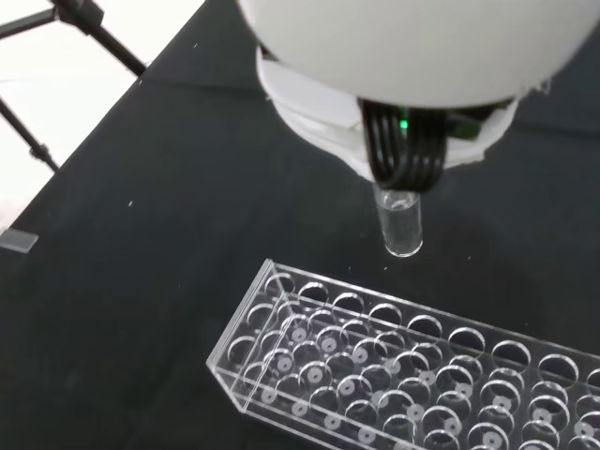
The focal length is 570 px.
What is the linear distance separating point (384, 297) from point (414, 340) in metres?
0.039

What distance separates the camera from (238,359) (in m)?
0.350

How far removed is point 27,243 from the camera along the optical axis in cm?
51.6

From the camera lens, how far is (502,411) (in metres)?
0.350

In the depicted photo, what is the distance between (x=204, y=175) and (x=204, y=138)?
0.052 meters

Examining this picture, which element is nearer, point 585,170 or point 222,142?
point 585,170

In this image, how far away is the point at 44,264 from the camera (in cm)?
49.7

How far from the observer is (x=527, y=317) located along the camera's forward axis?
1.281 feet

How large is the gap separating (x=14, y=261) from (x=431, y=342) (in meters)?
0.363

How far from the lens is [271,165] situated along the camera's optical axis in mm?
523

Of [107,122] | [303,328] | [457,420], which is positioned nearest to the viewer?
[457,420]

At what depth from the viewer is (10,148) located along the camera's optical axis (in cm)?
119.7

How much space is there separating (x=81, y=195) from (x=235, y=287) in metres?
0.199

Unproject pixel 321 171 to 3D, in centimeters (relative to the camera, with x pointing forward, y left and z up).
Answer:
(50.8, -1.6, 4.9)

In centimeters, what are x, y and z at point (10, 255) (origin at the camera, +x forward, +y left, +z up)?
(51.1, 25.8, -2.6)

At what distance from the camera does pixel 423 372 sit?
14.65 inches

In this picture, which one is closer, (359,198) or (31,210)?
(359,198)

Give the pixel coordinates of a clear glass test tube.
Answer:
[400, 223]
